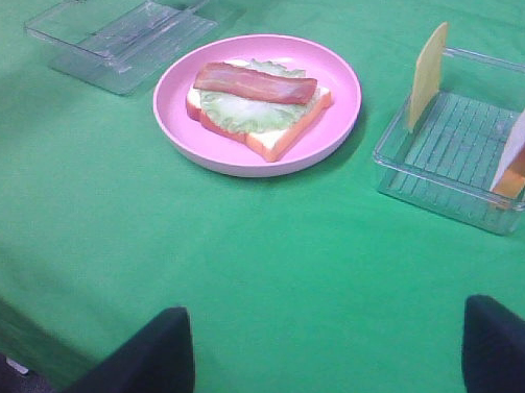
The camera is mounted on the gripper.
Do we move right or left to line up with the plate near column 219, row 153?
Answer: left
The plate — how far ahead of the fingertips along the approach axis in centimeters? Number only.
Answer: 38.0
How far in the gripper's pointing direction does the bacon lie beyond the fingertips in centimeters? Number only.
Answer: 43.8
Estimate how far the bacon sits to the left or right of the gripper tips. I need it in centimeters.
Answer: 8.9 to the left
